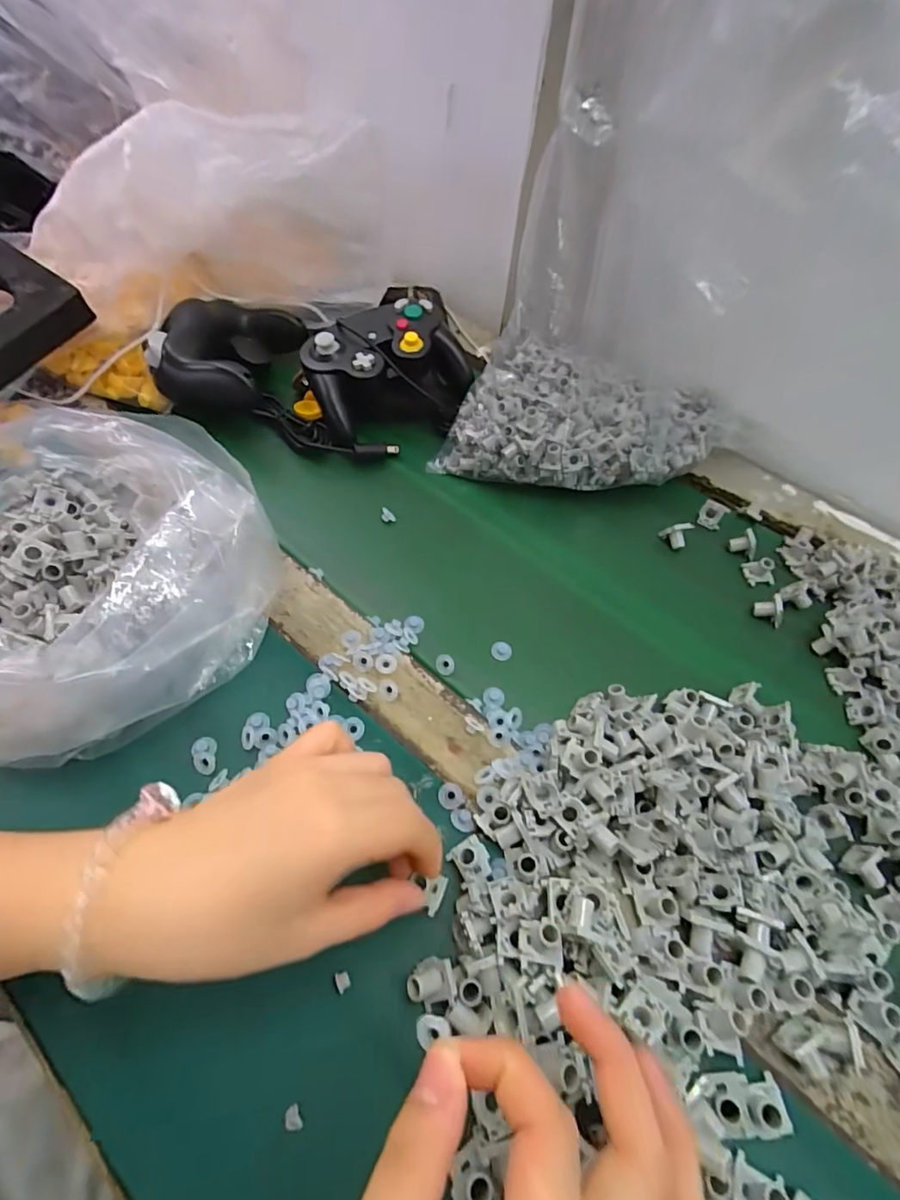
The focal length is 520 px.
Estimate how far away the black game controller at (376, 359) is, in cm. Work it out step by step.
Edges: (318, 419), (461, 345)
Physical size ≈ 14.3 cm
Size in pixels = √((461 - 318)² + (419 - 345)²) = 161 px
Distance from the camera = focal length × physical size / size in pixels = 520 × 14.3 / 161 = 46.2 cm
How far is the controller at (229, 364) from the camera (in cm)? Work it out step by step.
Edges: (160, 330), (308, 330)
Physical size ≈ 13.3 cm
Size in pixels = 308 - 160 = 148 px
Distance from the camera = focal length × physical size / size in pixels = 520 × 13.3 / 148 = 46.7 cm
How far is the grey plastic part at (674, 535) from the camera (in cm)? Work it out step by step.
Edges: (657, 536), (695, 527)
Physical size ≈ 3.1 cm
Size in pixels = √((695 - 657)² + (536 - 527)²) = 39 px
Distance from the camera = focal length × physical size / size in pixels = 520 × 3.1 / 39 = 41.3 cm
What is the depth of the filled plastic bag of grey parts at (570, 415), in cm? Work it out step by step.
Edges: (464, 401), (709, 452)
Physical size ≈ 21.6 cm
Size in pixels = √((709 - 464)² + (452 - 401)²) = 250 px
Distance from the camera = focal length × physical size / size in pixels = 520 × 21.6 / 250 = 44.9 cm
